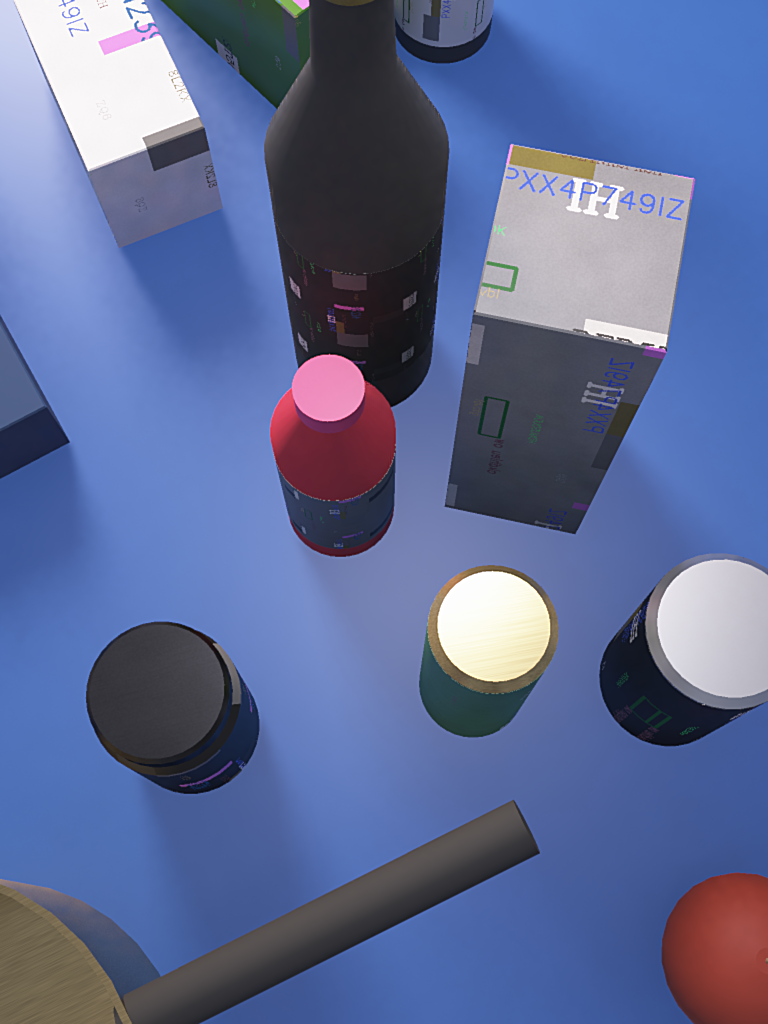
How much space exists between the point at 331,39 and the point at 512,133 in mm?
322

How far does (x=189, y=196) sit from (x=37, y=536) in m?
0.207

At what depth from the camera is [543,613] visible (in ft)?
1.587

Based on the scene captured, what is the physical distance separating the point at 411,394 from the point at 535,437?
0.482ft

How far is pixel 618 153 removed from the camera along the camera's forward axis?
0.710 metres

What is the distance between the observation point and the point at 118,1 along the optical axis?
25.62 inches

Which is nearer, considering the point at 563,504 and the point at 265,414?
the point at 563,504

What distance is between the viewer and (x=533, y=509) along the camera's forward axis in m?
0.612

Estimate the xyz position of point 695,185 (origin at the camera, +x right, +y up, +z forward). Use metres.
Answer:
(0.182, 0.191, 0.703)

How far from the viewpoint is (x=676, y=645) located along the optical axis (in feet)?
1.613

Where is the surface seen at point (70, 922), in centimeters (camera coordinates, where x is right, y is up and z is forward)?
(-12.5, -16.4, 47.9)

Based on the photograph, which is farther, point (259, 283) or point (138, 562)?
point (259, 283)

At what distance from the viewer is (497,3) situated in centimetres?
74.4

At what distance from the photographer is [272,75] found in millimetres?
690

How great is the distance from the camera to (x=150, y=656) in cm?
50.4

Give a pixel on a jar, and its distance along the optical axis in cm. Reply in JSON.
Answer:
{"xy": [172, 707], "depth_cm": 49.8}

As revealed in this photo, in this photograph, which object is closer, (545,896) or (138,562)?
(545,896)

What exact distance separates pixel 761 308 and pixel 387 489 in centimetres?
25.7
